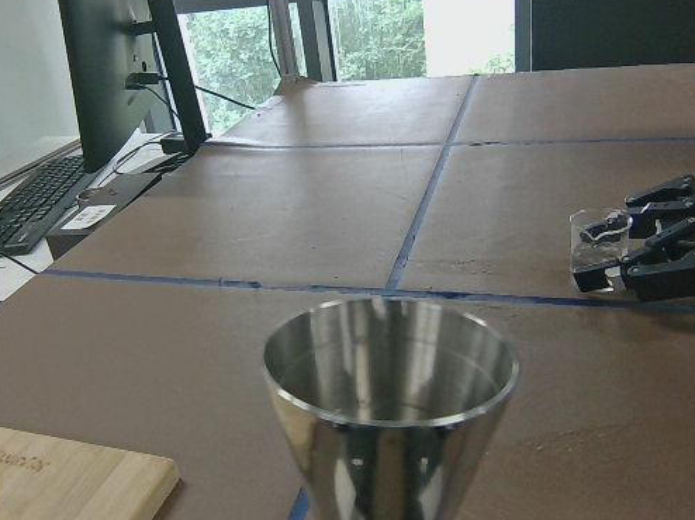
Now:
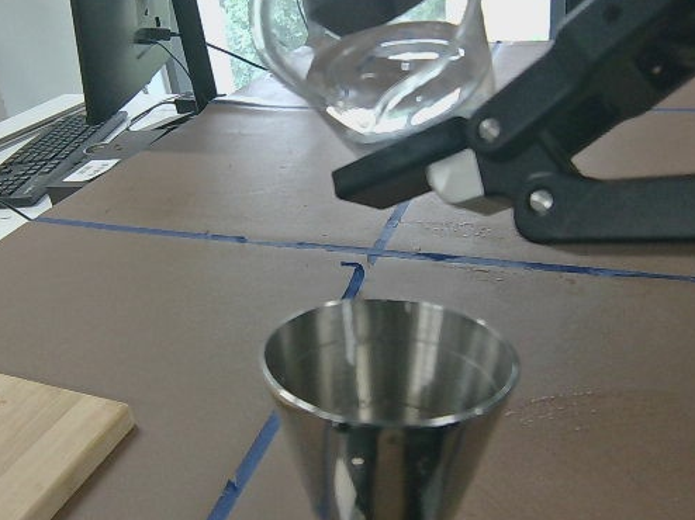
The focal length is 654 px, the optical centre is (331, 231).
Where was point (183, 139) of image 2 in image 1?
[180, 183]
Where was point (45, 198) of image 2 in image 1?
[41, 246]
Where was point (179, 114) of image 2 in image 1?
[166, 154]
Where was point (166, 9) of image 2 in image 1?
[153, 53]
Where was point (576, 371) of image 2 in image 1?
[597, 403]
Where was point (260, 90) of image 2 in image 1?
[251, 130]
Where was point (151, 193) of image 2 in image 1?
[157, 240]
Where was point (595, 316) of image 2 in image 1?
[608, 348]
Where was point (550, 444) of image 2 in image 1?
[583, 476]
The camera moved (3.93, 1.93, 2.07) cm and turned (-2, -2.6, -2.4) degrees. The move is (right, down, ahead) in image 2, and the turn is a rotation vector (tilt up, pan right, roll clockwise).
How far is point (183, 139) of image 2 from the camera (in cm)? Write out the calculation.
In image 1: (180, 183)
Lens distortion: small
Without the rotation = (180, 183) rotated by (2, 2.6, 2.4) degrees = (213, 155)
Parallax in x = 213 − 183 = 30 px
Pixels from centre = 213 − 331 = -118 px
Depth = (focal length × move right − pixels from centre × move ahead) ÷ parallax = (654 × 3.93 − (-118) × 2.07) ÷ 30 = (2570.22 − (-244.26)) ÷ 30 = 2814.48 ÷ 30 = 93.8 cm
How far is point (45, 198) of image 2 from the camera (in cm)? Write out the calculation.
In image 1: (41, 246)
Lens distortion: small
Without the rotation = (41, 246) rotated by (2, 2.6, 2.4) degrees = (76, 212)
Parallax in x = 76 − 45 = 31 px
Pixels from centre = 76 − 331 = -255 px
Depth = (focal length × move right − pixels from centre × move ahead) ÷ parallax = (654 × 3.93 − (-255) × 2.07) ÷ 31 = (2570.22 − (-527.85)) ÷ 31 = 3098.07 ÷ 31 = 99.9 cm
